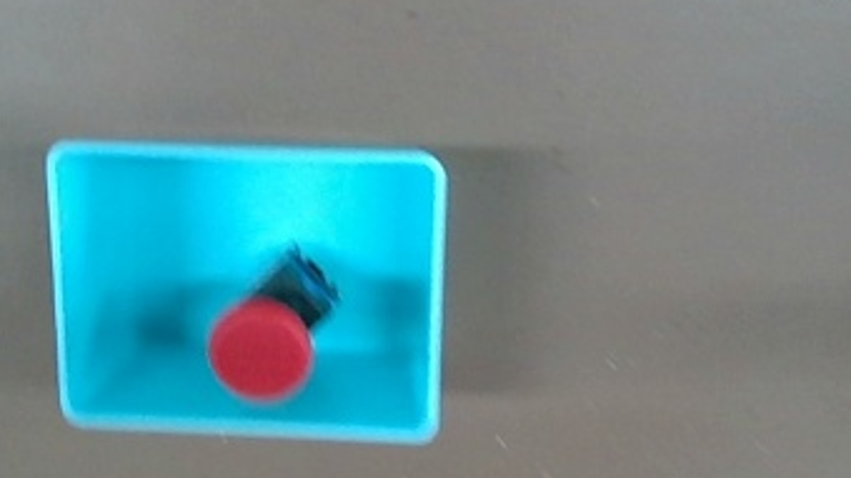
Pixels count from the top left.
Operator: Looking at the picture, what's the actual width of the red button?
Robot: around 38 millimeters
Operator: I'd like the distance from the camera to the red button.
Robot: around 348 millimeters
